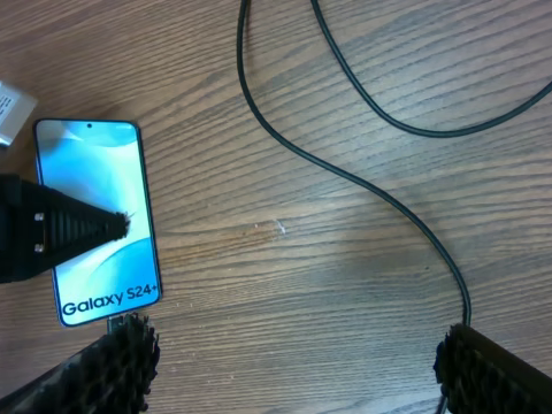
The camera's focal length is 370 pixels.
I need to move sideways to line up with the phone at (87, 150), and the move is 18.2 cm to the left.
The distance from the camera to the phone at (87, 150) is 30.7 cm.
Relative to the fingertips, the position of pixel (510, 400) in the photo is lower.
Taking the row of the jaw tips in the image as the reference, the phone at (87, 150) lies above it.
